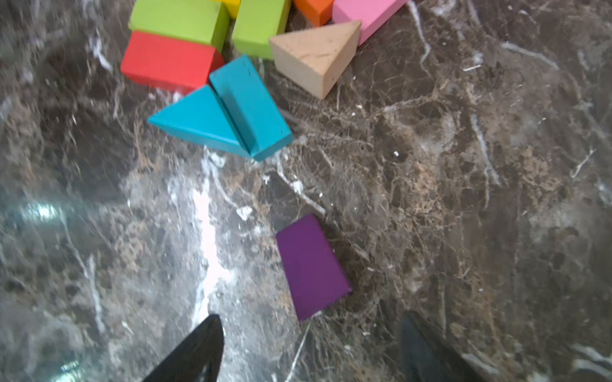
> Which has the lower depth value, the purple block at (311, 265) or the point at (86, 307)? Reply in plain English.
Going with the purple block at (311, 265).
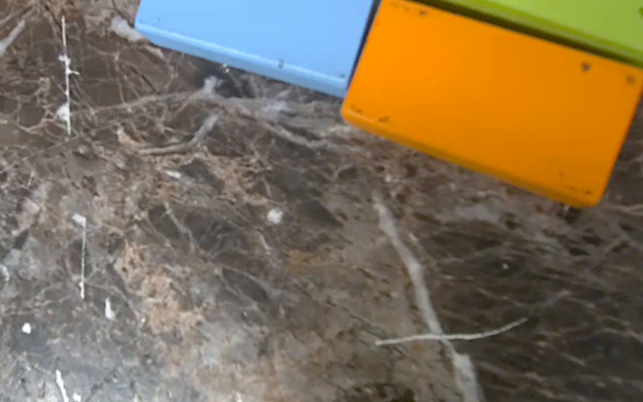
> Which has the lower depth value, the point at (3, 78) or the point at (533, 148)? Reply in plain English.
Going with the point at (533, 148).
